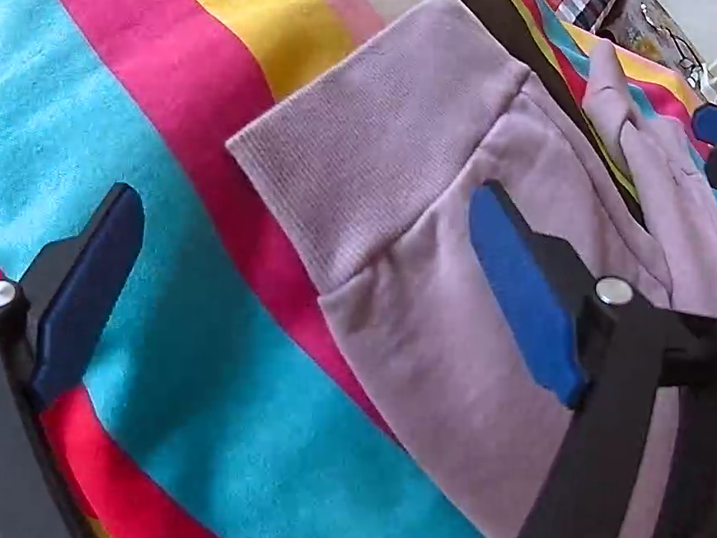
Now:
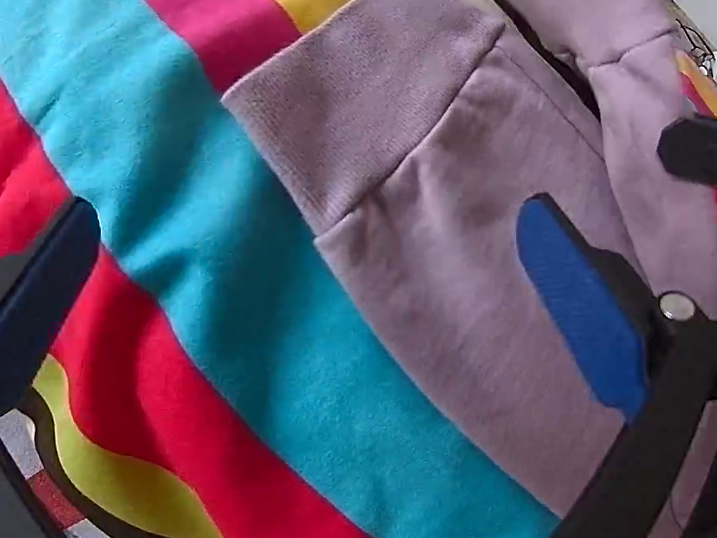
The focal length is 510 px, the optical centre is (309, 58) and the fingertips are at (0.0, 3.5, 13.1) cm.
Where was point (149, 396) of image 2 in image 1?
[80, 472]
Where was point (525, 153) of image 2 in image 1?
[548, 205]
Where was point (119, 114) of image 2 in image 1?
[38, 164]
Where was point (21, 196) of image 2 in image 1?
out of view
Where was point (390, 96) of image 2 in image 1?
[411, 144]
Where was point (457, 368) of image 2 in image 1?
[459, 432]
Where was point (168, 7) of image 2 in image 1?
[104, 32]
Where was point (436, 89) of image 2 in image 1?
[460, 136]
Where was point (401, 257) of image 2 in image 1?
[410, 319]
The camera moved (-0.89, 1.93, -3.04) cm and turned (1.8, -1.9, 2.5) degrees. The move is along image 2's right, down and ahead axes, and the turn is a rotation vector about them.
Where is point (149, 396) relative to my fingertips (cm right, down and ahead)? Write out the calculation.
Match in image 1: (80, 472)
Lens distortion: too large to triangulate
Estimated depth ≈ 13.1 cm
Right of the camera ≈ -5.1 cm
Down from the camera ≈ 10.8 cm
From the fingertips = (right, down, depth) − fingertips = (-5.1, 10.8, 13.1) − (0.0, 3.5, 13.1) = (-5.1, 7.3, 0.0) cm
Is that point where the fingertips would close? no
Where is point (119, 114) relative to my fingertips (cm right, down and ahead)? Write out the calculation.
Match in image 1: (38, 164)
Lens distortion: too large to triangulate
Estimated depth ≈ 16.5 cm
Right of the camera ≈ -6.5 cm
Down from the camera ≈ 1.9 cm
From the fingertips = (right, down, depth) − fingertips = (-6.5, 1.9, 16.5) − (0.0, 3.5, 13.1) = (-6.5, -1.6, 3.4) cm
Is that point where the fingertips would close? no
